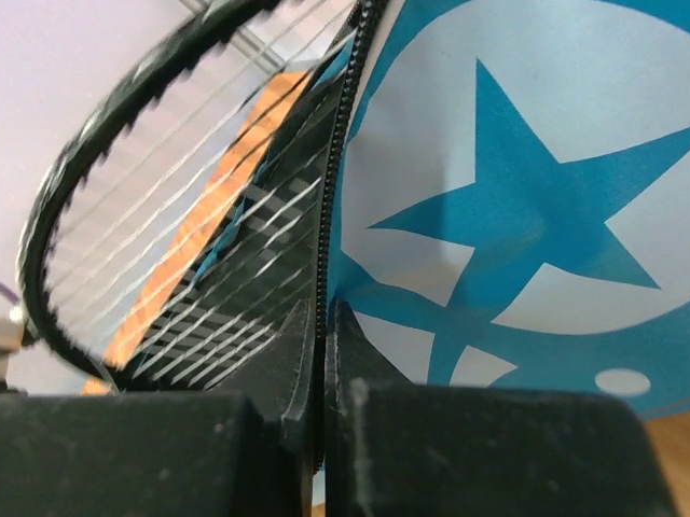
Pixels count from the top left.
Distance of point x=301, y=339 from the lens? approximately 10.6 cm
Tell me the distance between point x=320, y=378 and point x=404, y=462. approximately 6.0 cm
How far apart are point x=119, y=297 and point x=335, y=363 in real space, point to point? approximately 83.6 cm
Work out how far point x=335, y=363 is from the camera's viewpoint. approximately 9.2 cm
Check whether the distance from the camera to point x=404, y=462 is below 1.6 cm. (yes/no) no
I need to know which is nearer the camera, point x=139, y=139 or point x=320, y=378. point x=320, y=378
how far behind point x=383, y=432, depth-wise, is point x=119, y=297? approximately 78.6 cm
